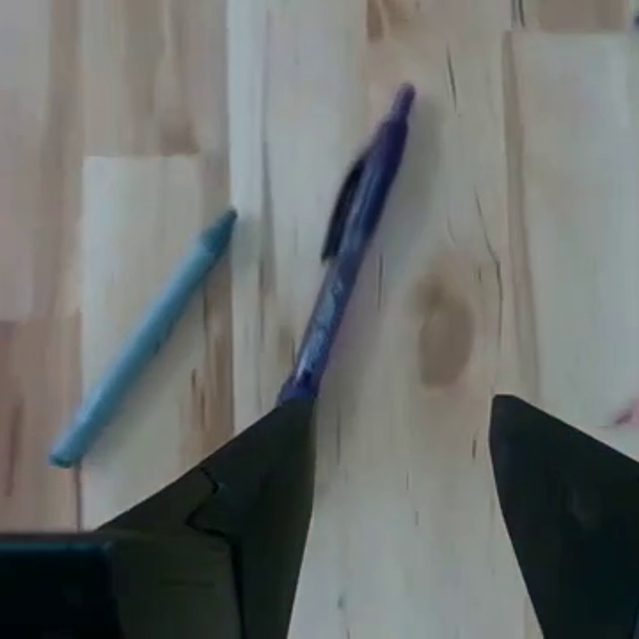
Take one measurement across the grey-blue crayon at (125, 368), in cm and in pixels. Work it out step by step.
True size ~ 9.1 cm
Edge pixels: (57, 466), (235, 211)
Size in the image = sqrt((235 - 57)**2 + (466 - 211)**2) = 311 px
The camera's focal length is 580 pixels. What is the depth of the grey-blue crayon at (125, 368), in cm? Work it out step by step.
Depth = focal length * true size / size in the image = 580 * 9.1 / 311 = 17.0 cm
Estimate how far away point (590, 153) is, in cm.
19.2
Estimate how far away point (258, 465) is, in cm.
7.5
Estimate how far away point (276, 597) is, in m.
0.073
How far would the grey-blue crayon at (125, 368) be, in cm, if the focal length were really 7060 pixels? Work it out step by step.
Depth = focal length * true size / size in the image = 7060 * 9.1 / 311 = 206.6 cm
